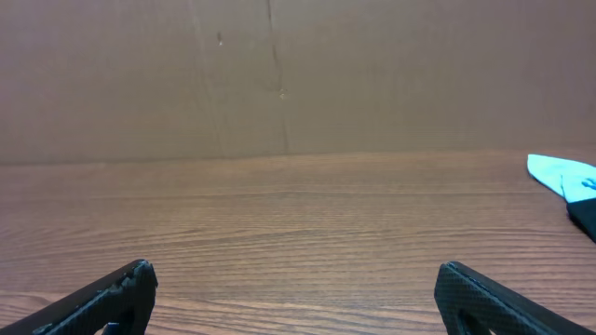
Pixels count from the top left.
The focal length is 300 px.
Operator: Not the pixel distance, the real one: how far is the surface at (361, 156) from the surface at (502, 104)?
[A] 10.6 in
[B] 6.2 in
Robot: A
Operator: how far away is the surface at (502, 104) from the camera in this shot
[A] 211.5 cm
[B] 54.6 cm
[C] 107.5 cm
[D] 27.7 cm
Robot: B
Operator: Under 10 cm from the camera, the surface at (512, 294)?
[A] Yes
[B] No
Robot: A
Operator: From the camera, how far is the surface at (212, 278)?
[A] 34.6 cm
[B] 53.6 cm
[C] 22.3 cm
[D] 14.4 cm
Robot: A
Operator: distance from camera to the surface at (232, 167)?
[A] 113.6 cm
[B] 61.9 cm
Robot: B
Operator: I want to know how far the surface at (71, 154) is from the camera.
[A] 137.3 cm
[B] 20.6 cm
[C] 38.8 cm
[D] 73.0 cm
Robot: D
